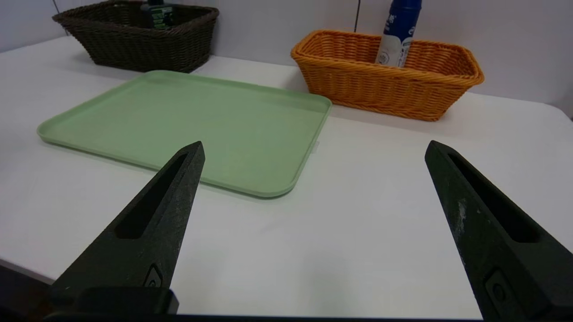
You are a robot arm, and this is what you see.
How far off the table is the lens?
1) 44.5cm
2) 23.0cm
2
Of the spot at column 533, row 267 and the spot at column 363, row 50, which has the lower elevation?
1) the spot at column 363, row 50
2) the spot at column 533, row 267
1
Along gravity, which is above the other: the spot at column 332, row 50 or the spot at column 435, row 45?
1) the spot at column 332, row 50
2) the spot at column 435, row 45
2
